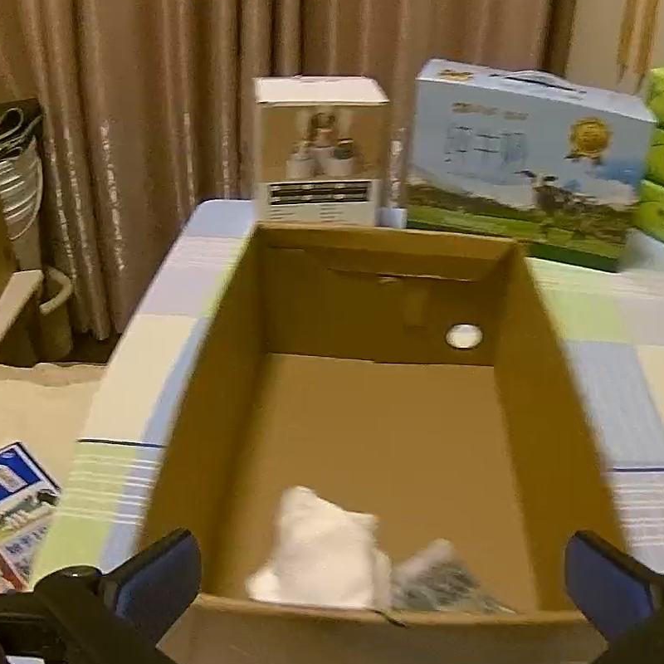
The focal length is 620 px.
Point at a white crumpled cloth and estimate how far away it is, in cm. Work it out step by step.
Pixel: (321, 549)
Opposite edges: (274, 541), (390, 588)
Size in the image = √((390 − 274)² + (588 − 541)²) = 125 px
Real size ≈ 7.2 cm
Distance from the camera = focal length × real size / size in the image = 620 × 7.2 / 125 = 35.7 cm
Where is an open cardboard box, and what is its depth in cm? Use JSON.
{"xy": [201, 392], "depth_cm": 34.1}
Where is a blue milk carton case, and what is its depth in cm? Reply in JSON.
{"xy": [525, 163], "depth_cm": 66.3}
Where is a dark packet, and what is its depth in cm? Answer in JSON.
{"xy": [442, 591], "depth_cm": 34.7}
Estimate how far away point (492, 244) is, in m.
0.477
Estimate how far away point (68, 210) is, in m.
1.499
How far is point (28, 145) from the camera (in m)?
1.234
